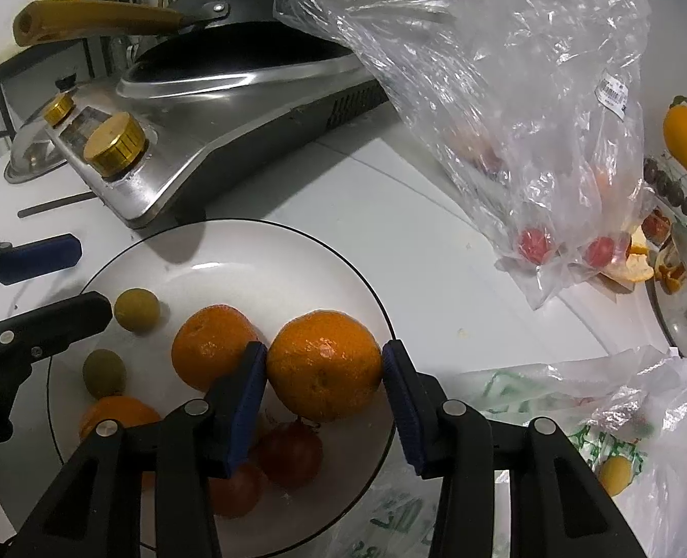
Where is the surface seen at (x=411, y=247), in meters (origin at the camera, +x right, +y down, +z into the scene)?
(0.048, -0.022, 0.218)

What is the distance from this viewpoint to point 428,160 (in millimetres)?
294

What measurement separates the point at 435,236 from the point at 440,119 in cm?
10.1

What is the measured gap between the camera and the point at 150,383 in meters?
0.134

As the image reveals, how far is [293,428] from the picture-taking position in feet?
0.372

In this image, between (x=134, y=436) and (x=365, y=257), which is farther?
(x=365, y=257)

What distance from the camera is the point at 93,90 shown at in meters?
0.231

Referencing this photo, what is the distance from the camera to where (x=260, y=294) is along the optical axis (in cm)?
17.2

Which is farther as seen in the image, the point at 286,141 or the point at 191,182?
the point at 286,141

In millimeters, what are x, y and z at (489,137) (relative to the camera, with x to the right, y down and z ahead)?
(115, -108, 208)

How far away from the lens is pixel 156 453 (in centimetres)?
6.1

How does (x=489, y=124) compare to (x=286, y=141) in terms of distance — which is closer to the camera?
(x=489, y=124)

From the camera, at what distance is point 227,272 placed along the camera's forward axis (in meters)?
0.176

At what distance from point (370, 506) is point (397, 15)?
1.349 ft

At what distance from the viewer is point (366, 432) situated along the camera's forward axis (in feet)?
0.381

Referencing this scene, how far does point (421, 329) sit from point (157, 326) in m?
0.151

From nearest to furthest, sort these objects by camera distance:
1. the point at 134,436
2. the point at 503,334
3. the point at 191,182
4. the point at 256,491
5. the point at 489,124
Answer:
the point at 134,436
the point at 256,491
the point at 191,182
the point at 503,334
the point at 489,124

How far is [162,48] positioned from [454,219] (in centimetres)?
35.3

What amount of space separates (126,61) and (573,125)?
1.042 meters

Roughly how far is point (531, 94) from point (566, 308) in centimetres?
15.6

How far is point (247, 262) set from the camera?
17.6 cm

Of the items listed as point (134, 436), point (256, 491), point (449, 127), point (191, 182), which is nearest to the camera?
point (134, 436)

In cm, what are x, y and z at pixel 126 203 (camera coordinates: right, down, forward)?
(-11.3, -3.9, 13.2)
